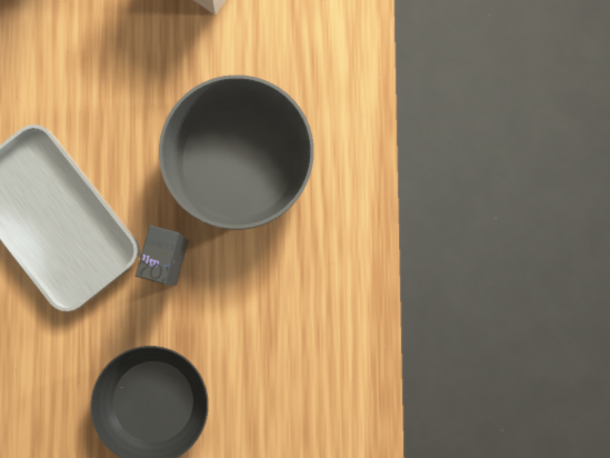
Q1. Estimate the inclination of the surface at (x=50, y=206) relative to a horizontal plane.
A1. 0°

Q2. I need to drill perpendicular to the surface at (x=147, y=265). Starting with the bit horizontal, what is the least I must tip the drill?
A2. 90°

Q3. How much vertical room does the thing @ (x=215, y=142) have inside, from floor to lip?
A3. 50 mm

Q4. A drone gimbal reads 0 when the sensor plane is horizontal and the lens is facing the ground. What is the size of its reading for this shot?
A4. 5°

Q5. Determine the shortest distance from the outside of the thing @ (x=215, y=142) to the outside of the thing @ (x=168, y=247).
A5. 15 mm

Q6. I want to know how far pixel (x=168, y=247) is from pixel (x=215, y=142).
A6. 112 mm

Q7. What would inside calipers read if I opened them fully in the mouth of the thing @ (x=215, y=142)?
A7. 100 mm

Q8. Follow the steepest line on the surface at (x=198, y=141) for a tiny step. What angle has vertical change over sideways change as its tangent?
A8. 0°

